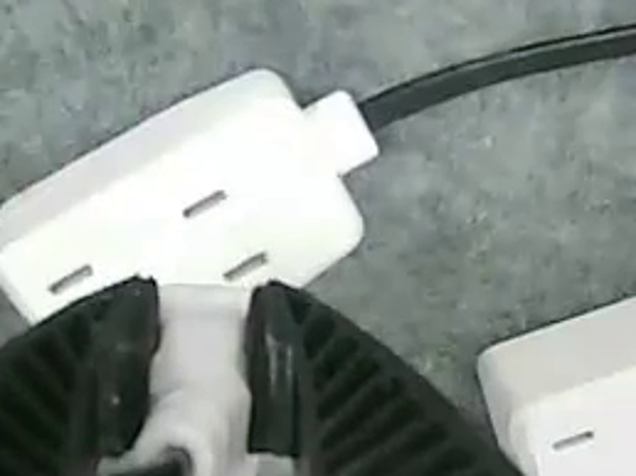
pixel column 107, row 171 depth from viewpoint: 16 cm
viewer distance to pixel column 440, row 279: 19 cm
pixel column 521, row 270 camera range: 19 cm
